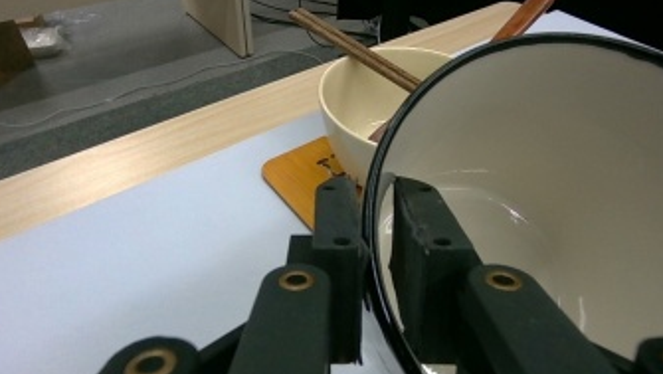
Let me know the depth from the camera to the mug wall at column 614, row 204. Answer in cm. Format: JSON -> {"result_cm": 14.4}
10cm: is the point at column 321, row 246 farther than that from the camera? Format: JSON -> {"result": false}
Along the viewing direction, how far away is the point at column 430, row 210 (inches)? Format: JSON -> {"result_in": 3.4}
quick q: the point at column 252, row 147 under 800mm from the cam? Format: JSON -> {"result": true}
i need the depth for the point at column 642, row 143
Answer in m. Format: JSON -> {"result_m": 0.135}
